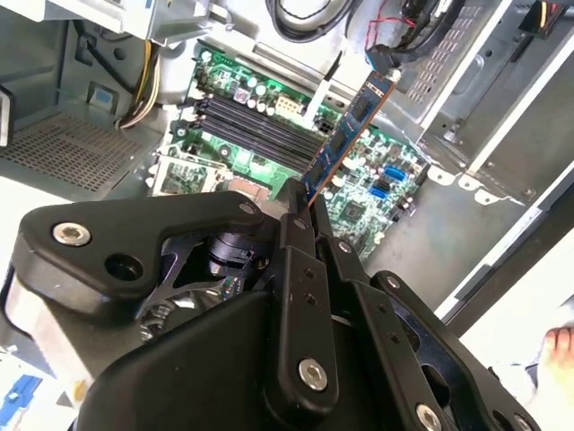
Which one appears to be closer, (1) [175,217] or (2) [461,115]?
(1) [175,217]

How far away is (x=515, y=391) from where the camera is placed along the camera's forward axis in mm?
886

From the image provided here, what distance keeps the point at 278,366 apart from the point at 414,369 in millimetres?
32

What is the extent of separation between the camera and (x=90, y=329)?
0.065 metres

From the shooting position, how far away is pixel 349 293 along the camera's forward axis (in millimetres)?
99

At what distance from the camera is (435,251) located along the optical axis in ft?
1.018

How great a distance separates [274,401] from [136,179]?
0.274 metres

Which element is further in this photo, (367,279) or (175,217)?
(367,279)

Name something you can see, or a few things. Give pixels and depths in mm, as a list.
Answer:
- ram [349, 134]: 143 mm

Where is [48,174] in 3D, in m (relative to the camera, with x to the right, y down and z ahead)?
(-0.150, -0.025, 0.222)

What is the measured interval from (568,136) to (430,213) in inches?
4.97

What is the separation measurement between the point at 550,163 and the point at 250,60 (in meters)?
0.244

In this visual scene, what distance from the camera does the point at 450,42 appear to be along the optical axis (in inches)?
8.37

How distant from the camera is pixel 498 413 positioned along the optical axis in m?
0.082

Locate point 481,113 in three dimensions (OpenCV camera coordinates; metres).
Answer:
(0.181, -0.094, 0.325)

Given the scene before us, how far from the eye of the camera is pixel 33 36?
253 millimetres

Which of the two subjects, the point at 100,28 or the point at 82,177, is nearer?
the point at 82,177

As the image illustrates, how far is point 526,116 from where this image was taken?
0.270 meters
